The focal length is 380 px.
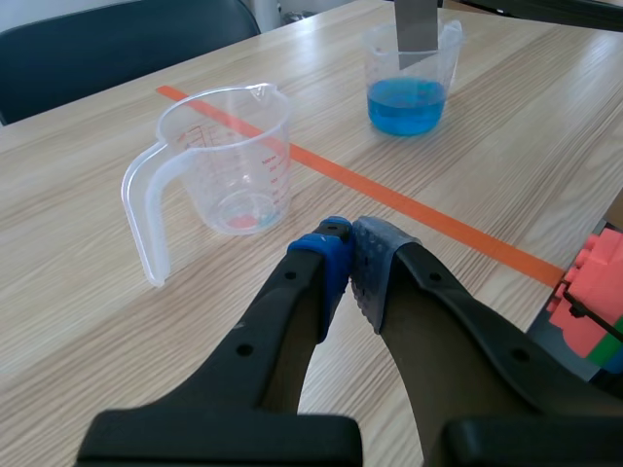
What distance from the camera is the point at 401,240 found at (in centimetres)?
10.9

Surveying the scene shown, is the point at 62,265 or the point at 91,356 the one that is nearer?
the point at 91,356

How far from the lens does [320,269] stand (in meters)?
0.104

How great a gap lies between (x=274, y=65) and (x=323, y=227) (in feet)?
1.680

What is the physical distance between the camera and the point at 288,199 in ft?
0.990

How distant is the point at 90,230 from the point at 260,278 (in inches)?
6.40

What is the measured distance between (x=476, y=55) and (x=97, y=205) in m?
0.529

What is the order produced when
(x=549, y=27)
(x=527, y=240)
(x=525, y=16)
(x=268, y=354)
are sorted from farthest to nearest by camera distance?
1. (x=525, y=16)
2. (x=549, y=27)
3. (x=527, y=240)
4. (x=268, y=354)

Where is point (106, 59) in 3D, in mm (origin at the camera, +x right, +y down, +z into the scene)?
(-325, -282, 590)

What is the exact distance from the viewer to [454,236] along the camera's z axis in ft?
0.932

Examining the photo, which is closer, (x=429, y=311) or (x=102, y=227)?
(x=429, y=311)

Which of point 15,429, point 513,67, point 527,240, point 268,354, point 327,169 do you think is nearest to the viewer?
point 268,354

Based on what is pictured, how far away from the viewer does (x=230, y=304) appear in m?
0.252

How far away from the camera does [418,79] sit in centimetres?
34.2

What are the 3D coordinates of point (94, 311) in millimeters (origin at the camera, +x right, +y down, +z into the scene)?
(-147, 48, 255)

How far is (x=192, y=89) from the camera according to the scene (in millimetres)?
520

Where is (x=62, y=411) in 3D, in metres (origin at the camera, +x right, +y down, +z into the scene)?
(-0.137, 0.093, 0.206)

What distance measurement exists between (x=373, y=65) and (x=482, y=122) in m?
0.141

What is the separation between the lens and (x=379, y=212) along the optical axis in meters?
0.309

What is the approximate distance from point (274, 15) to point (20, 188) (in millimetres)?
2295

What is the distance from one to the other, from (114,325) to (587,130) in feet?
1.495

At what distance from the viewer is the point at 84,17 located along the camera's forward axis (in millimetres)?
572

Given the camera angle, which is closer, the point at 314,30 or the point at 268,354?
the point at 268,354
